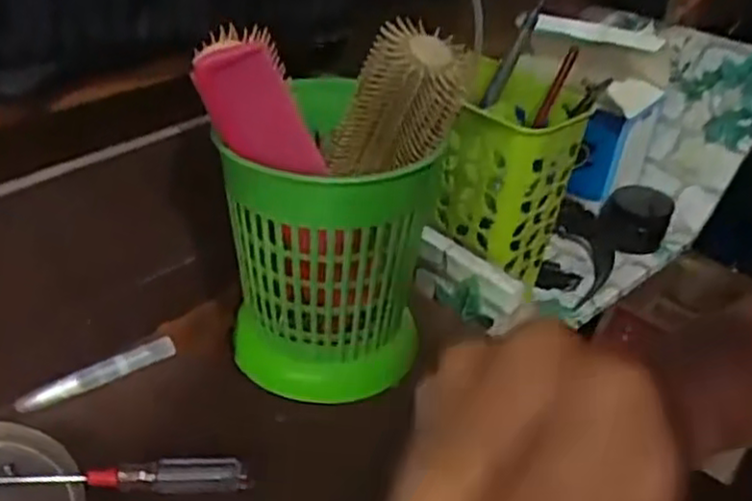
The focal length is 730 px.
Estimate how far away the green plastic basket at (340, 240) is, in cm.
41.7
